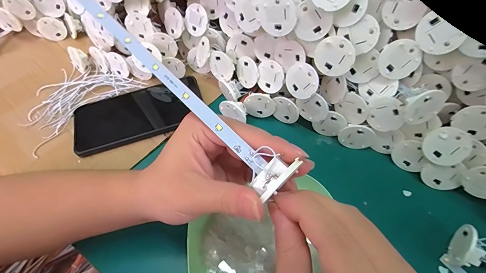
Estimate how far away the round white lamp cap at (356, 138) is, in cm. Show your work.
Edges: (337, 135), (374, 137)
Real span ≈ 4.2 cm
Apparent span = √((374 - 337)² + (137 - 135)²) = 37 px
Focal length ≈ 270 px
Depth = focal length × real span / apparent span = 270 × 4.2 / 37 = 30.6 cm
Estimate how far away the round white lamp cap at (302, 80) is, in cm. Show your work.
Edges: (302, 62), (302, 99)
Real span ≈ 4.0 cm
Apparent span = 99 - 62 = 37 px
Depth = focal length × real span / apparent span = 270 × 4.0 / 37 = 29.2 cm
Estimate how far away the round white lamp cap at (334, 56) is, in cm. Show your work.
Edges: (313, 56), (355, 56)
Real span ≈ 4.2 cm
Apparent span = 355 - 313 = 42 px
Depth = focal length × real span / apparent span = 270 × 4.2 / 42 = 27.0 cm
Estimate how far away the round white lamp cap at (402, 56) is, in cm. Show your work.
Edges: (377, 59), (422, 59)
Real span ≈ 4.4 cm
Apparent span = 422 - 377 = 45 px
Depth = focal length × real span / apparent span = 270 × 4.4 / 45 = 26.4 cm
